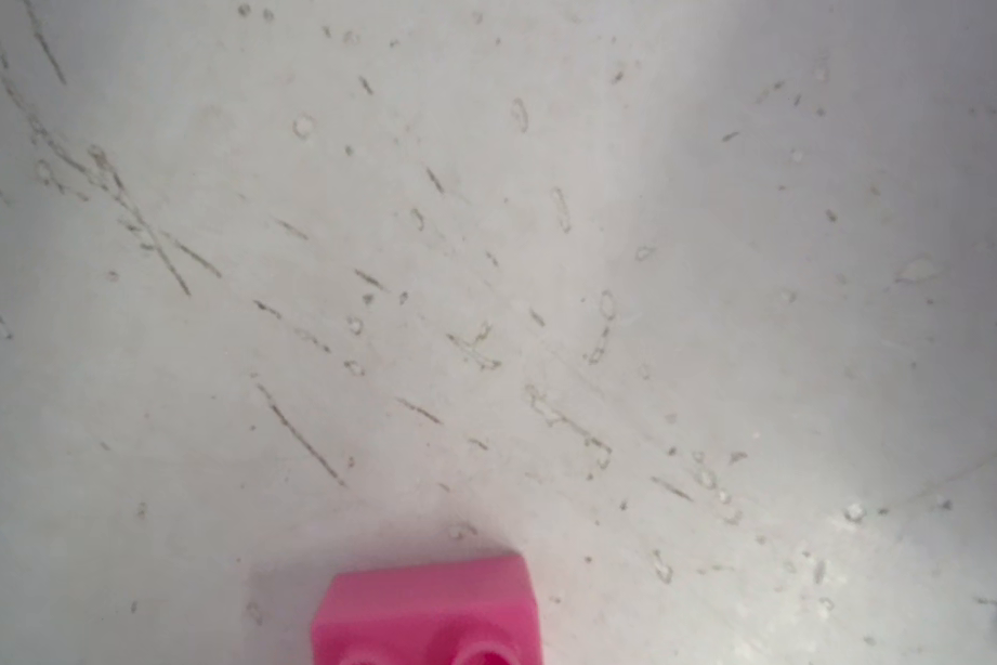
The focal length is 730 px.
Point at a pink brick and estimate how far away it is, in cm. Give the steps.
Pixel: (425, 635)
Edge pixels: (314, 663), (539, 641)
Apparent size = √((539 - 314)² + (663 - 641)²) = 226 px
Physical size ≈ 3.0 cm
Depth = focal length · physical size / apparent size = 730 · 3.0 / 226 = 9.7 cm
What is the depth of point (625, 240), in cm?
11.3
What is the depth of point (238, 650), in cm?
12.0
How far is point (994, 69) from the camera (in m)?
0.109
